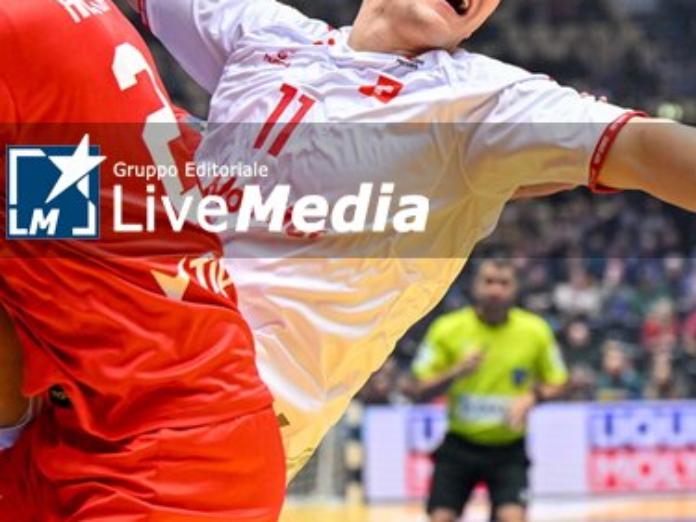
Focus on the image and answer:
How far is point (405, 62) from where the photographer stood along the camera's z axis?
4.66 m

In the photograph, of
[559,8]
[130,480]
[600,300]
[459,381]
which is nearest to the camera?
[130,480]

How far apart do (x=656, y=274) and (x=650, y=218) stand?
2.80 meters

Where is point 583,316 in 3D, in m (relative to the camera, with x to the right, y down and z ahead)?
(2.57, 0.60, 24.05)

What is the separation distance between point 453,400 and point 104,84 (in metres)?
8.16

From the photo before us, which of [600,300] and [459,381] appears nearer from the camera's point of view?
[459,381]

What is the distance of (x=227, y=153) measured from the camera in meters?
4.70

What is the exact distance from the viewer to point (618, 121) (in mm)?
4226

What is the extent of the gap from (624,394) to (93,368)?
18650mm

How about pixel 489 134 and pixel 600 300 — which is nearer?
pixel 489 134

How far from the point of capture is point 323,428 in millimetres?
4708

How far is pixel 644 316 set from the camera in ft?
78.9

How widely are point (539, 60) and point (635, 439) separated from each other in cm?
1078

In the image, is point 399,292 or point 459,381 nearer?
point 399,292

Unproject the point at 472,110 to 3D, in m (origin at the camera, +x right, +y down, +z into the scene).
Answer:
(0.25, -0.31, 4.48)

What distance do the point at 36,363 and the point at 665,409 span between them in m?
18.3

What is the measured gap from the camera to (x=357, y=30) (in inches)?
190

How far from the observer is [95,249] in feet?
13.4

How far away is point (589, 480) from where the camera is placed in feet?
71.1

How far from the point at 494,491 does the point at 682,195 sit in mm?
8065

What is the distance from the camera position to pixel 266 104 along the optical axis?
4.71m

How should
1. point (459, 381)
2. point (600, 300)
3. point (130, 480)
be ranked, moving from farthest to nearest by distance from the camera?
1. point (600, 300)
2. point (459, 381)
3. point (130, 480)

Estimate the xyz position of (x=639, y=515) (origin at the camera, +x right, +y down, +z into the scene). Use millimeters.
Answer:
(2625, 2296, 20001)
